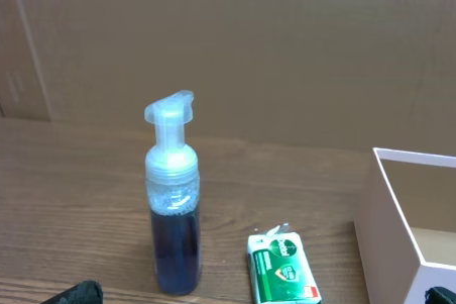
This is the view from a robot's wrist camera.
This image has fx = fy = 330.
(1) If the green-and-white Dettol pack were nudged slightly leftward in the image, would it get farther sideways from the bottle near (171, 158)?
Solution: no
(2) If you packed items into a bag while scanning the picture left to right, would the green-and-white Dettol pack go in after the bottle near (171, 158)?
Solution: yes
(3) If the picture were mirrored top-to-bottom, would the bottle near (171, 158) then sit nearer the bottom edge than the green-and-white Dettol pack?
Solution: yes
